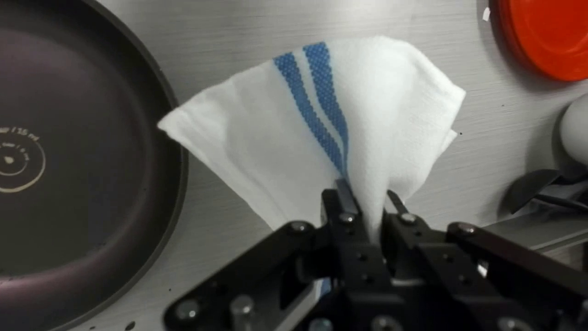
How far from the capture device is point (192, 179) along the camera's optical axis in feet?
1.21

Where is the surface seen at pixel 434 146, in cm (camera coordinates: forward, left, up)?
(15.8, -6.6, 0.9)

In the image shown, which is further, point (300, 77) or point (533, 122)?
point (533, 122)

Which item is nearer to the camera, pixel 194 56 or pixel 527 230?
pixel 194 56

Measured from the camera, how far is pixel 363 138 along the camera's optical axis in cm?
14.2

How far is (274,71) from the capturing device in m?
0.16

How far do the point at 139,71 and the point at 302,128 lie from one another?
240 millimetres

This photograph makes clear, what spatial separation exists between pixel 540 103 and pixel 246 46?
1.425ft

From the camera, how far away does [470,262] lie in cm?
9.7

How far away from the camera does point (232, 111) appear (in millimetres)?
169

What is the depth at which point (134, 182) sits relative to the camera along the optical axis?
350mm

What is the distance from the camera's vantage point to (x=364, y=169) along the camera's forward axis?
5.58 inches

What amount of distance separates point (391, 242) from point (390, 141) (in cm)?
4.3

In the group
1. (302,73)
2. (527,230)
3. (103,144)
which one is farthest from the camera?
(527,230)

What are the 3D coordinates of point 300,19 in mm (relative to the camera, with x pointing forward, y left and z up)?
(377, -8, 164)

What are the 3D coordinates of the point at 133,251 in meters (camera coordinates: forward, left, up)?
(0.339, 0.160, -0.085)

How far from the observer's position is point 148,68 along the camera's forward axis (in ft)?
1.04

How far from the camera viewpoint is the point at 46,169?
0.33 metres

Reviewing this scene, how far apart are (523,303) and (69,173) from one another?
0.37 metres

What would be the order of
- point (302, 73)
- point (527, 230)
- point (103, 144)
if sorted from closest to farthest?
point (302, 73) < point (103, 144) < point (527, 230)

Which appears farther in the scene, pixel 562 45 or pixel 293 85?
pixel 562 45

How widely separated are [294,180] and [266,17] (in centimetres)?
25.7
